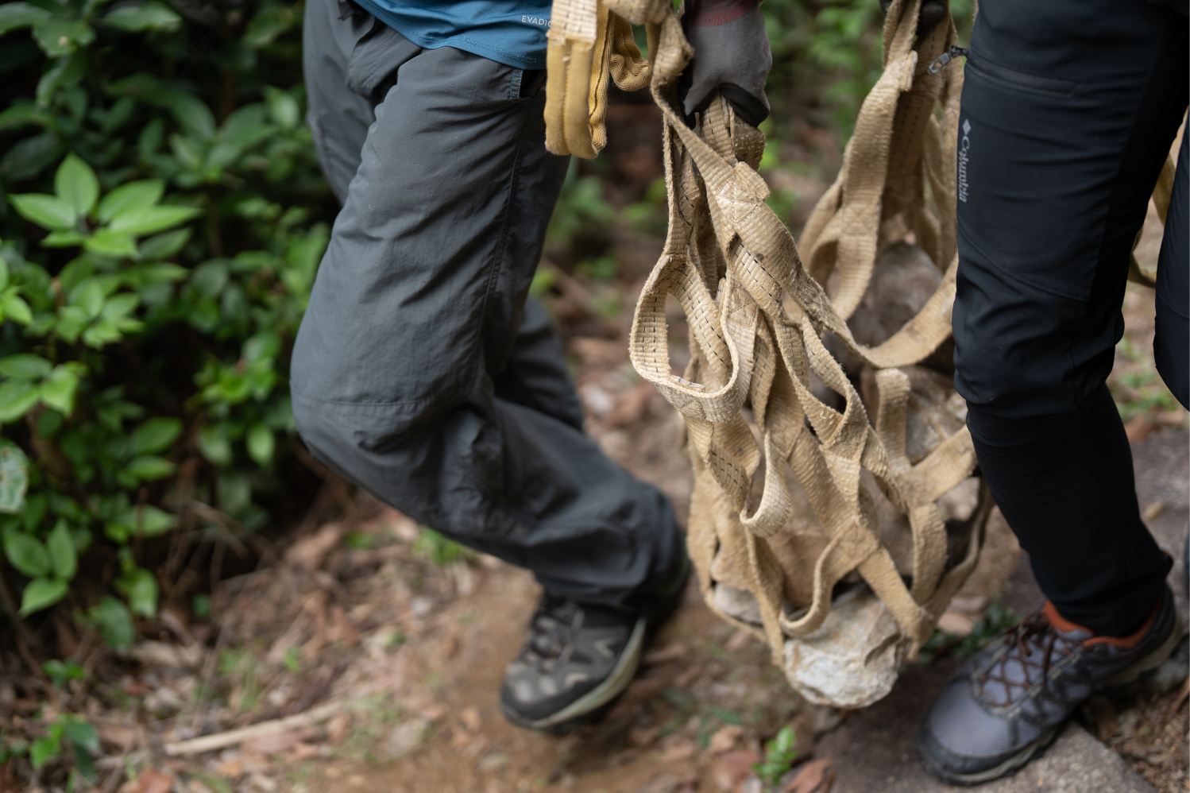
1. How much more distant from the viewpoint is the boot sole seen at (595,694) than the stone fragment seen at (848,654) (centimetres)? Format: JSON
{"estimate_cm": 25.9}
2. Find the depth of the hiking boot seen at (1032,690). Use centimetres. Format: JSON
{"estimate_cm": 105.5}
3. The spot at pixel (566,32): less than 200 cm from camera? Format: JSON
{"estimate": true}
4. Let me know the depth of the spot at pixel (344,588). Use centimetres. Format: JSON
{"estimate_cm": 163.1}
